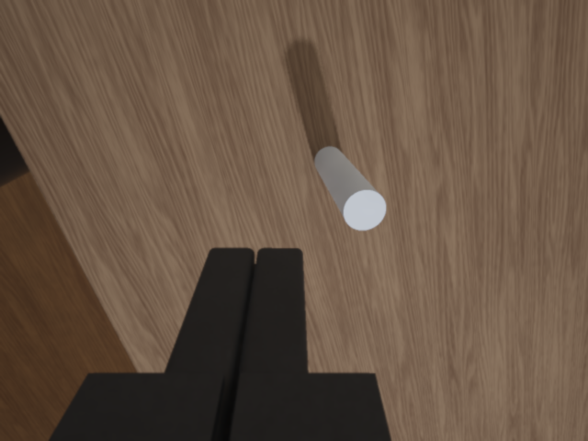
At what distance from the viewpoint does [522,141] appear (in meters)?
0.258

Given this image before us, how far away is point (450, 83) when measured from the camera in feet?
0.781

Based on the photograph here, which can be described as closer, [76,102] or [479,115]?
[76,102]

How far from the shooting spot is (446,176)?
262 millimetres

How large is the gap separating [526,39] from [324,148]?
136 millimetres

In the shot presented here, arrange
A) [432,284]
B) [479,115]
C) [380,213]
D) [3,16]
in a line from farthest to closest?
[432,284]
[479,115]
[3,16]
[380,213]

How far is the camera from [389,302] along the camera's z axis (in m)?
0.299

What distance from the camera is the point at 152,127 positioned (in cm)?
23.1

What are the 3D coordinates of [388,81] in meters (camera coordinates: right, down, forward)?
(0.057, -0.084, 0.234)

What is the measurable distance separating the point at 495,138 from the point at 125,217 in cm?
24.7

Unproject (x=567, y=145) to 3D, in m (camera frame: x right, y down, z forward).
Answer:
(0.184, -0.050, 0.262)

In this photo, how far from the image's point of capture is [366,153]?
250mm

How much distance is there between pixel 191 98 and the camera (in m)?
0.227

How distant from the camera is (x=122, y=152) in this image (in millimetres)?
235

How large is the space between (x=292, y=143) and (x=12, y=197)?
1033 mm

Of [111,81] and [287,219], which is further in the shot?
[287,219]

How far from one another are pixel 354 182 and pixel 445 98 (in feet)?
0.356
